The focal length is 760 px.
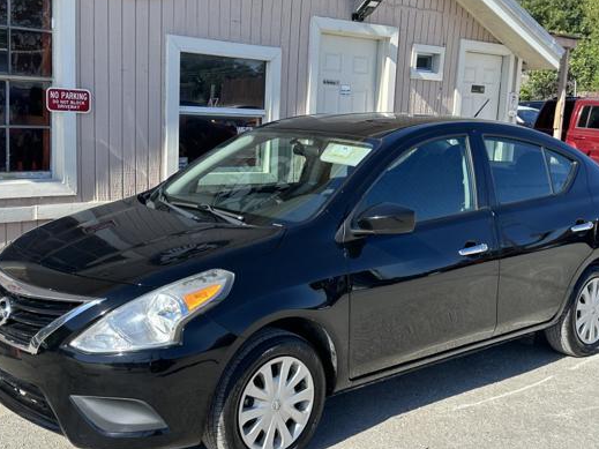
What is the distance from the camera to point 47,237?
4.14 metres

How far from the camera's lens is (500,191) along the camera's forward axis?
4.72 m

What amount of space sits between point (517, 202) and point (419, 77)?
3810 millimetres

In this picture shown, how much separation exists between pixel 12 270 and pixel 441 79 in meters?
5.94

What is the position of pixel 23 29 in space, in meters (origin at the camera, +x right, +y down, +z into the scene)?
(-2.07, -1.47, 5.75)

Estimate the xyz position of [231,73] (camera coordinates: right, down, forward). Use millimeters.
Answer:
(-623, -1385, 6960)

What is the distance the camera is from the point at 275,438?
366cm

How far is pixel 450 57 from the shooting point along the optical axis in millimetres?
8623

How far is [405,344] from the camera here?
415 centimetres

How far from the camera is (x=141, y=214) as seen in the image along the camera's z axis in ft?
14.3

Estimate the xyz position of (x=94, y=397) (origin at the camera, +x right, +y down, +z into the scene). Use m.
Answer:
(-0.88, 0.74, 3.26)

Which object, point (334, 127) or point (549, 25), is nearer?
point (334, 127)

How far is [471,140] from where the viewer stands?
15.3 ft

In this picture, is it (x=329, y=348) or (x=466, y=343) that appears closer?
(x=329, y=348)

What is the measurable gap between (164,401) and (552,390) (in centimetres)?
272

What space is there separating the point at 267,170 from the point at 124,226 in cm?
91

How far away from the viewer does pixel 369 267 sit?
392 cm

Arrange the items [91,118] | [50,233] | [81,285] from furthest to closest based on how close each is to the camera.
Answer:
[91,118]
[50,233]
[81,285]

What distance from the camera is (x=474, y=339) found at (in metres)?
4.58

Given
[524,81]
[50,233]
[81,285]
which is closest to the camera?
[81,285]

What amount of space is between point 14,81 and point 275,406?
356 cm

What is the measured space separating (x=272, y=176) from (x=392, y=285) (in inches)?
39.1

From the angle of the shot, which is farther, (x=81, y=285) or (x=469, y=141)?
(x=469, y=141)
